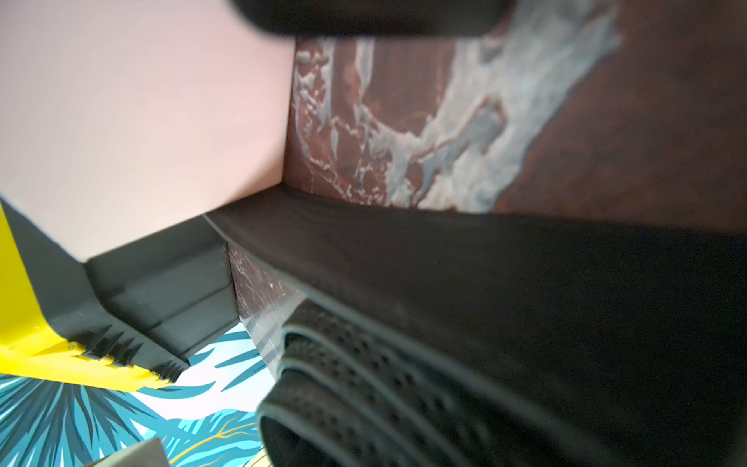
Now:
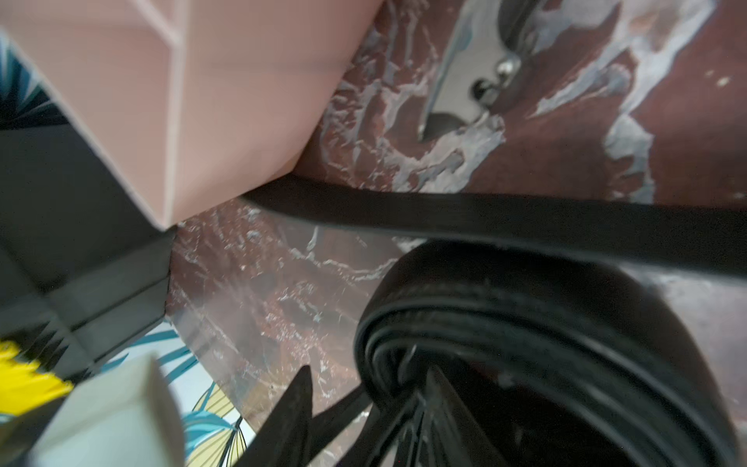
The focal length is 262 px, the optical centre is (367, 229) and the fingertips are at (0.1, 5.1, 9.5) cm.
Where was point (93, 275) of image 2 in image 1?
[148, 283]
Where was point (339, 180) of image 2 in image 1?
[324, 184]
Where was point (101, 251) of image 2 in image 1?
[155, 261]
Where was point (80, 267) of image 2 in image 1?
[137, 276]
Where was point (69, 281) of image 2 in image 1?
[128, 288]
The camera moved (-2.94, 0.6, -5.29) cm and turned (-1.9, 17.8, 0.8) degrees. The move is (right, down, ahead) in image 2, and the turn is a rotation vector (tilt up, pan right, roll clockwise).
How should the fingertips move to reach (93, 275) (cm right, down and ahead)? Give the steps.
Match in image 1: (148, 283)
Lens distortion: small
Corrected for the turn = (148, 283) rotated by (1.9, -17.8, -0.8) degrees = (-43, 300)
Parallax in x = -43 − 93 = -136 px
Pixels from centre = -43 − 367 = -410 px
Depth = (focal length × move right − pixels from centre × move ahead) ÷ parallax = (262 × (-2.94) − (-410) × (-5.29)) ÷ (-136) = (-770.28 − 2168.9) ÷ (-136) = -2939.18 ÷ (-136) = 21.6 cm
Right of the camera ≈ -22.7 cm
Down from the camera ≈ 3.6 cm
Offset = (right, down, depth) − fingertips = (-22.7, 3.6, 21.6) − (0.1, 5.1, 9.5) = (-22.8, -1.5, 12.1) cm
Would the fingertips close on that exact spot? no
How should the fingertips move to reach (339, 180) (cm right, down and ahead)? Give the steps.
Match in image 1: (324, 184)
Lens distortion: small
Corrected for the turn = (324, 184) rotated by (1.9, -17.8, -0.8) degrees = (231, 171)
Parallax in x = 231 − 339 = -108 px
Pixels from centre = 231 − 367 = -136 px
Depth = (focal length × move right − pixels from centre × move ahead) ÷ parallax = (262 × (-2.94) − (-136) × (-5.29)) ÷ (-108) = (-770.28 − 719.44) ÷ (-108) = -1489.72 ÷ (-108) = 13.8 cm
Right of the camera ≈ -1.5 cm
Down from the camera ≈ -2.4 cm
Offset = (right, down, depth) − fingertips = (-1.5, -2.4, 13.8) − (0.1, 5.1, 9.5) = (-1.6, -7.5, 4.3) cm
Would the fingertips close on that exact spot? no
